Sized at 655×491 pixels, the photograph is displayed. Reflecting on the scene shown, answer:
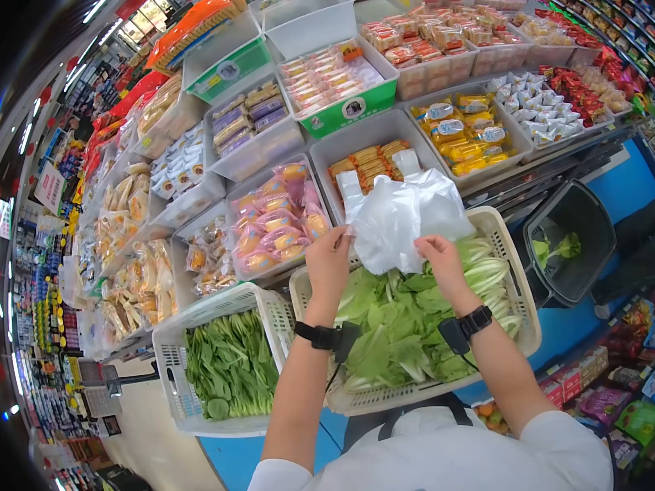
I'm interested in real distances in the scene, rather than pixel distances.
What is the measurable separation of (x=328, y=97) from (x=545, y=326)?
118.1 centimetres

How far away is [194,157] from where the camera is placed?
0.67m

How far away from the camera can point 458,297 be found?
376 millimetres

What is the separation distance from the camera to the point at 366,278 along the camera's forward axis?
2.367ft

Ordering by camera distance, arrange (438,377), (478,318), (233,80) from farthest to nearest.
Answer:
(233,80), (438,377), (478,318)

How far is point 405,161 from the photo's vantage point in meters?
0.70

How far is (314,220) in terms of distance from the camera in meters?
0.64

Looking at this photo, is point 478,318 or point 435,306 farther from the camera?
point 435,306

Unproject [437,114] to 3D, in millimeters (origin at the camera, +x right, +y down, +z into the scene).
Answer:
(303, -382, 600)

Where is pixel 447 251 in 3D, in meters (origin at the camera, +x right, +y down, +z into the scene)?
(0.214, 0.010, 0.416)

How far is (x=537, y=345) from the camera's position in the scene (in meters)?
0.44

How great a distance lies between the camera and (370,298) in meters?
0.68

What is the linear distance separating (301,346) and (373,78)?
0.73m

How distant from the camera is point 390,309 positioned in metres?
0.63

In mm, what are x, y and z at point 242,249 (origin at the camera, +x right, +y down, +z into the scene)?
(-245, 11, 696)

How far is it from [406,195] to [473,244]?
0.864 ft

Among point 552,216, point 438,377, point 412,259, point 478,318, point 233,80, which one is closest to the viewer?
point 478,318

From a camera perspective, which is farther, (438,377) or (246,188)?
(246,188)

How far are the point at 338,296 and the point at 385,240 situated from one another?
134 mm

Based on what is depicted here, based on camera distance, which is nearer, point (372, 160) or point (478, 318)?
point (478, 318)

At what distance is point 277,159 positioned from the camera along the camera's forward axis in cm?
72.5

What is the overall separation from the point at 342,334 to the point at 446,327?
0.575 feet

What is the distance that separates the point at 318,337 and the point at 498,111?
79.7cm
